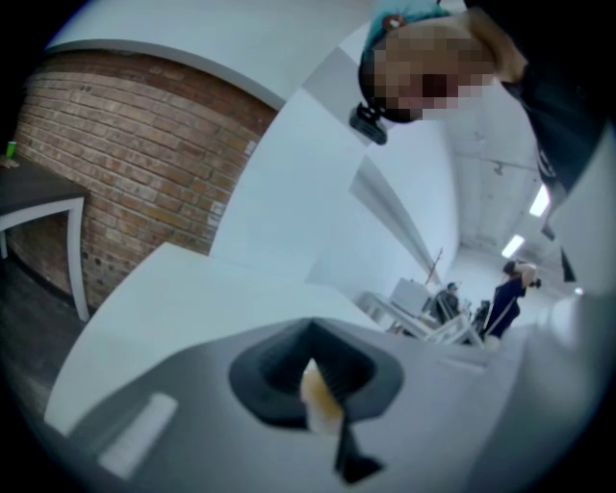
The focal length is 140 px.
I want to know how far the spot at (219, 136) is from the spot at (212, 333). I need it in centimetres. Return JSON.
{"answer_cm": 69.0}

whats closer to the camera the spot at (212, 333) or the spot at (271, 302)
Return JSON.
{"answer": "spot at (212, 333)"}

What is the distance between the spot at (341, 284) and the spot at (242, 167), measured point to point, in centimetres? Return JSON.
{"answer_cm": 98.8}

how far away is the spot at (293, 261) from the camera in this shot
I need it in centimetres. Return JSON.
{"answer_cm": 59.6}

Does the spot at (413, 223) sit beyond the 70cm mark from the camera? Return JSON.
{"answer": true}

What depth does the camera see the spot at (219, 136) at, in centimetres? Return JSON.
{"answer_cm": 46.0}

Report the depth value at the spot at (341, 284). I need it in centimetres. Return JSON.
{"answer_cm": 108.5}

